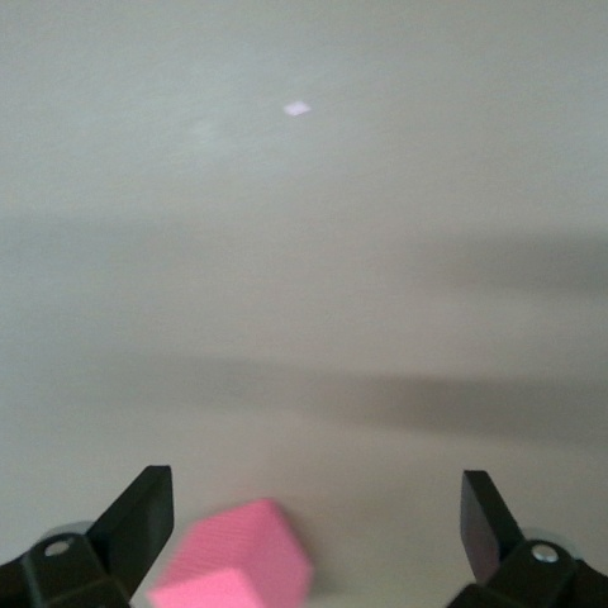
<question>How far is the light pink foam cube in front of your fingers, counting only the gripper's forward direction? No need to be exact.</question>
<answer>Approximately 9 centimetres.</answer>
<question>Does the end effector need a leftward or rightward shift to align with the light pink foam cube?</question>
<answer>Left.</answer>
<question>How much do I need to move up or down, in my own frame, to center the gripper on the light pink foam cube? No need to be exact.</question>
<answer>8 centimetres down.</answer>
